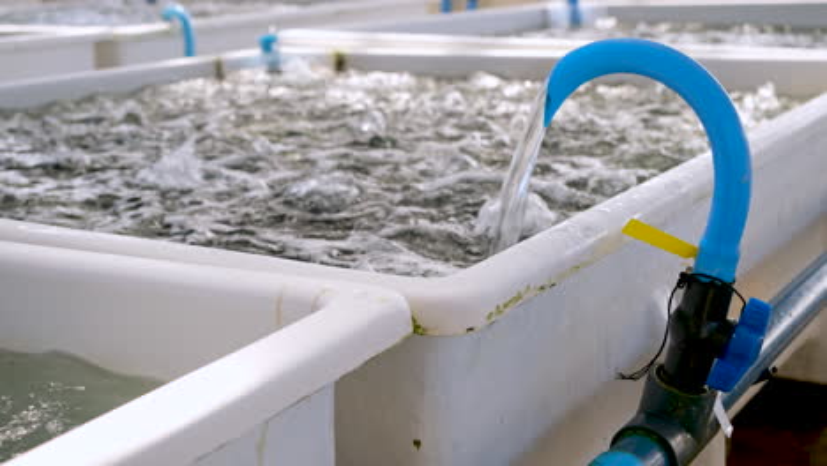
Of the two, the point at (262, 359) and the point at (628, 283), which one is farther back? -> the point at (628, 283)
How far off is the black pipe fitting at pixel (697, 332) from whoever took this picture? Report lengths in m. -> approx. 1.5 meters
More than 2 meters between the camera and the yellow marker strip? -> no
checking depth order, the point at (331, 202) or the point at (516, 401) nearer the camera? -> the point at (516, 401)
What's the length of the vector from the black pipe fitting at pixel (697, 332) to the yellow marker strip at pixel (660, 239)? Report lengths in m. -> approx. 0.1 meters
